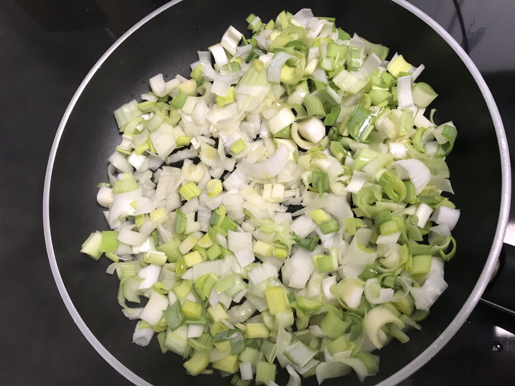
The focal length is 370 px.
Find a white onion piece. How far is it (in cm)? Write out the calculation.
Pixel: (268, 164)
Endpoints: (246, 173), (290, 152)
Apparent size = √((290 - 246)² + (173 - 152)²) = 49 px
Actual size ≈ 3.0 cm
Depth = focal length · actual size / apparent size = 370 · 3.0 / 49 = 22.7 cm
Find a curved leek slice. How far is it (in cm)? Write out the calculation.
Pixel: (378, 322)
Endpoints: (372, 342), (385, 308)
Apparent size = √((385 - 372)² + (342 - 308)²) = 36 px
Actual size ≈ 2.0 cm
Depth = focal length · actual size / apparent size = 370 · 2.0 / 36 = 20.6 cm
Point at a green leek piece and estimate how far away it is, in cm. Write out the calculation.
Pixel: (362, 122)
Endpoints: (353, 137), (380, 107)
Apparent size = √((380 - 353)² + (137 - 107)²) = 40 px
Actual size ≈ 2.5 cm
Depth = focal length · actual size / apparent size = 370 · 2.5 / 40 = 23.1 cm
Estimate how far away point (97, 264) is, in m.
0.238
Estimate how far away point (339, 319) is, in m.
0.207
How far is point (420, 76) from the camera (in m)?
0.238
